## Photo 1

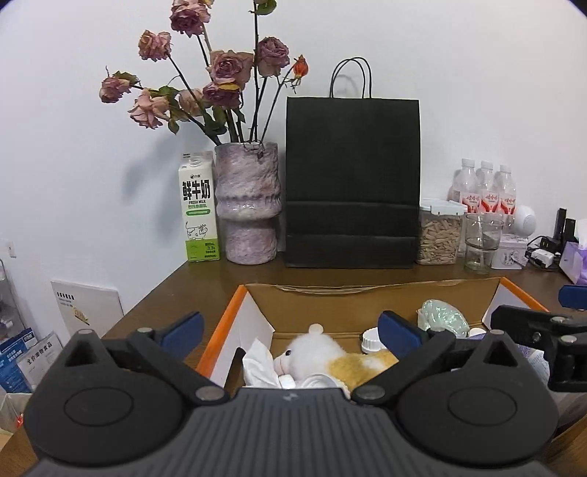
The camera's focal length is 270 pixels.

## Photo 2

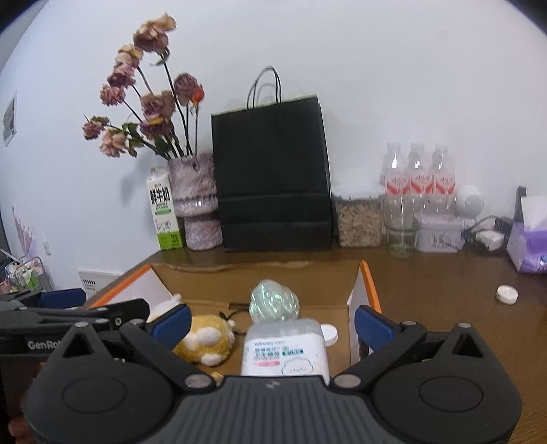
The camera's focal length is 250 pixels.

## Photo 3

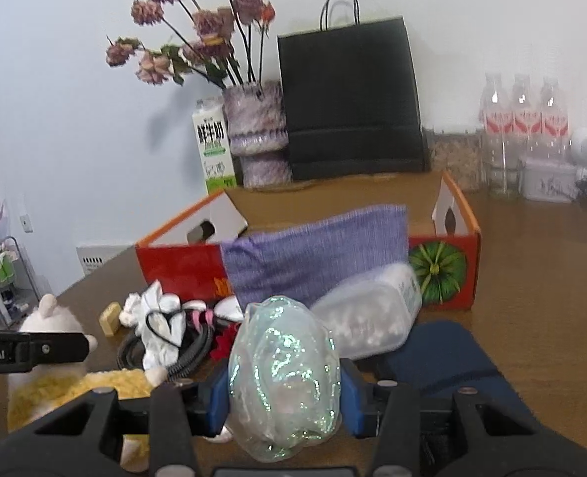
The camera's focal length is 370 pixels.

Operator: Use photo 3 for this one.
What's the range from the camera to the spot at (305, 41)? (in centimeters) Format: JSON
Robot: {"estimate_cm": 63.7}
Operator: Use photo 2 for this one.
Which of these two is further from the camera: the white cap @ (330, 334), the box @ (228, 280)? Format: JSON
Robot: {"estimate": "box"}
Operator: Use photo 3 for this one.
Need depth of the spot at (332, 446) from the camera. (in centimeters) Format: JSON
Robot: {"estimate_cm": 18.9}
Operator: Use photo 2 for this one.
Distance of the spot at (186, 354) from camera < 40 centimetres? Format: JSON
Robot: {"estimate": true}
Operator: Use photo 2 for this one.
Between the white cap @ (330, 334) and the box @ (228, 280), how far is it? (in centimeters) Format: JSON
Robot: {"estimate_cm": 16.4}
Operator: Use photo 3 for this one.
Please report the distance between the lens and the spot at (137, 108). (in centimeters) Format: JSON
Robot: {"estimate_cm": 95.3}
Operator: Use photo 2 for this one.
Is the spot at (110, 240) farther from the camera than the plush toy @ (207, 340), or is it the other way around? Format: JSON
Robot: {"estimate": "spot at (110, 240)"}
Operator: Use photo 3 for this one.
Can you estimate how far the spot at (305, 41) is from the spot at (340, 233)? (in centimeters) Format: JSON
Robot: {"estimate_cm": 52.4}
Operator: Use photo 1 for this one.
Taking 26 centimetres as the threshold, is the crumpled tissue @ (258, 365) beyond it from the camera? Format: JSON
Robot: {"estimate": false}
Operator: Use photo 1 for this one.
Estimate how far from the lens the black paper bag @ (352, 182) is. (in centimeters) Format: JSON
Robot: {"estimate_cm": 48.5}
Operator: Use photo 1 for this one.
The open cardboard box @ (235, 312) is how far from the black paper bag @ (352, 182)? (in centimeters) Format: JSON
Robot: {"estimate_cm": 33.9}
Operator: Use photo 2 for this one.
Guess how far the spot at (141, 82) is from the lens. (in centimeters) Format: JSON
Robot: {"estimate_cm": 61.6}
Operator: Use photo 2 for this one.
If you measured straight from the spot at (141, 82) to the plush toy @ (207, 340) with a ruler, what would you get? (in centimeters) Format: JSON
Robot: {"estimate_cm": 81.7}
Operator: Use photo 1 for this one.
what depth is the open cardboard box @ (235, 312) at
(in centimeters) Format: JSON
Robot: {"estimate_cm": 24.7}
